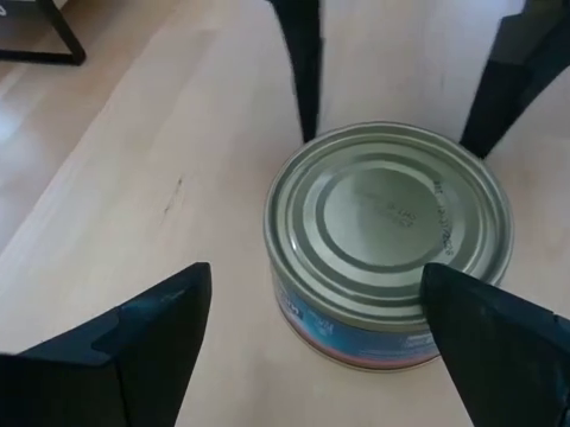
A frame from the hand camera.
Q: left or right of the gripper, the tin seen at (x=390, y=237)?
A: right
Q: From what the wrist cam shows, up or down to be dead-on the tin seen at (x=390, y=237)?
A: up
